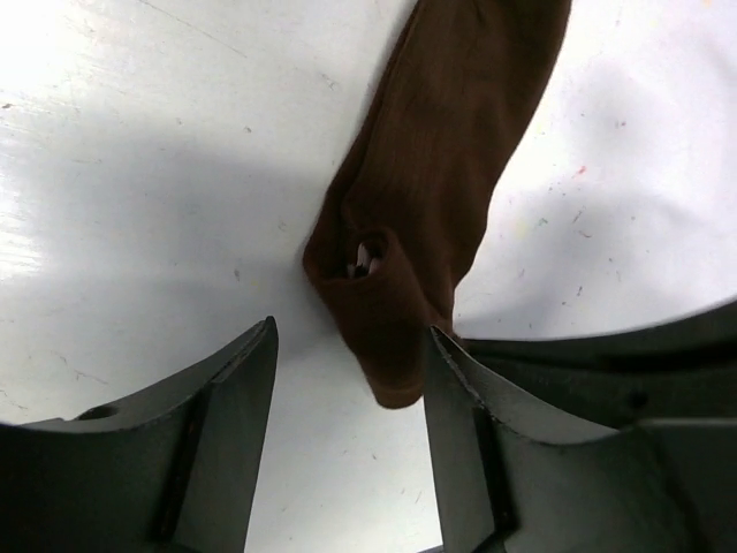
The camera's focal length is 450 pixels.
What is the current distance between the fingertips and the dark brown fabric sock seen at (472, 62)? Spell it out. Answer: twelve centimetres
